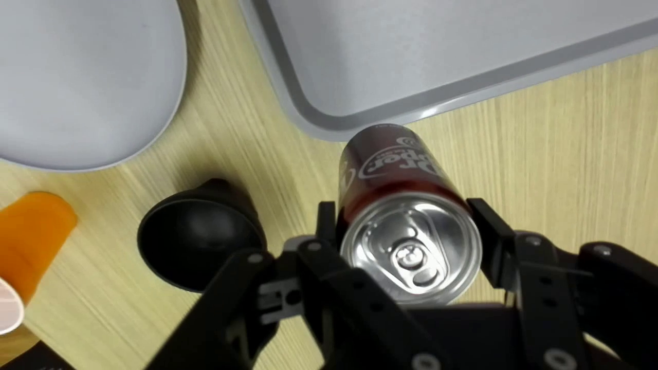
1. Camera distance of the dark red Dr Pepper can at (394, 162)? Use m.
Depth: 0.160 meters.
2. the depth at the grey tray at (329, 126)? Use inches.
It's 13.9 inches away.
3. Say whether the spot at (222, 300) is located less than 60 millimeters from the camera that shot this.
No
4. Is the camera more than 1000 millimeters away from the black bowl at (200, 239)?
No
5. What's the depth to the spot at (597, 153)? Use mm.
That's 390 millimeters.
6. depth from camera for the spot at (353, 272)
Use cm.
Roughly 10.4 centimeters.
